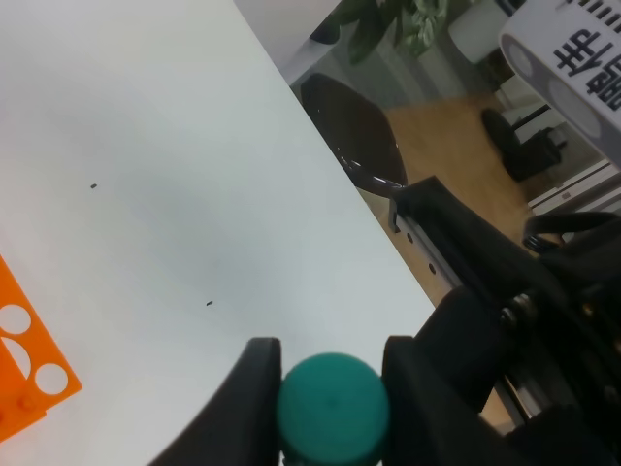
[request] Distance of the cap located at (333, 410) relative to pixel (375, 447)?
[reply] about 1.0 centimeters
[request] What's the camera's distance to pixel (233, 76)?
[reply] about 48.4 centimeters
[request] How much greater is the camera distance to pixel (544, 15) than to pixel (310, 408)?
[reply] about 5.5 centimeters
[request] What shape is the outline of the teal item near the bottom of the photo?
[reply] Round, like a circle
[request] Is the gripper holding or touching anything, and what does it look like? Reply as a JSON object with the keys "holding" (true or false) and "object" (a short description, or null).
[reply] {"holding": true, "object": "teal round object"}
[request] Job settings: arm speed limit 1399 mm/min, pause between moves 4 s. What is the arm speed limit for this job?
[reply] 1399 mm/min
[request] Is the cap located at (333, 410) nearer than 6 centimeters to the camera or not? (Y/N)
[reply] N
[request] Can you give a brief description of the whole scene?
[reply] A black gripper is poised over a white tabletop, with a teal round item between its fingers and an orange piece with white circles at the left edge. Beyond the table are a dark chair, a brown floor and some green leaves. Part of a white machine with dark lettering shows at the upper right.
